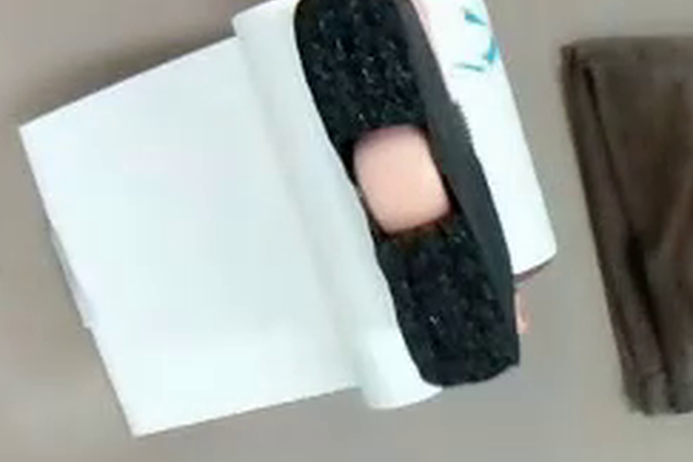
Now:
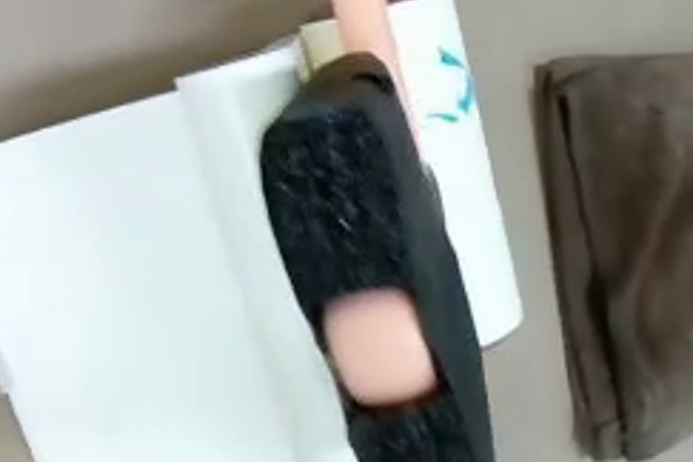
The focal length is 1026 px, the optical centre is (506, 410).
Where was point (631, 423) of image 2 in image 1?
[676, 375]
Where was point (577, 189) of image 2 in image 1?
[608, 155]
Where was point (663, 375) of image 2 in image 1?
out of view
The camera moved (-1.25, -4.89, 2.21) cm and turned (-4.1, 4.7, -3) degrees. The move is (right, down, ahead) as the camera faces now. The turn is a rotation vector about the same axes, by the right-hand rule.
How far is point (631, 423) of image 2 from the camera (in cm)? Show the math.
Same point in image 1: (676, 375)
Lens distortion: small
Corrected for the turn = (676, 375) rotated by (4.1, -4.7, 3) degrees = (595, 309)
Disparity in y = 309 − 423 = -114 px
Pixels from centre = 309 − 410 = -101 px
Depth = (focal length × move down − pixels from centre × move ahead) ÷ disparity = (1026 × (-4.89) − (-101) × 2.21) ÷ (-114) = (-5017.14 − (-223.21)) ÷ (-114) = -4793.93 ÷ (-114) = 42.1 cm
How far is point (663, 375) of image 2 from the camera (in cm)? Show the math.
Same point in image 1: out of view, so can't triangulate
Depth ≈ 42.3 cm
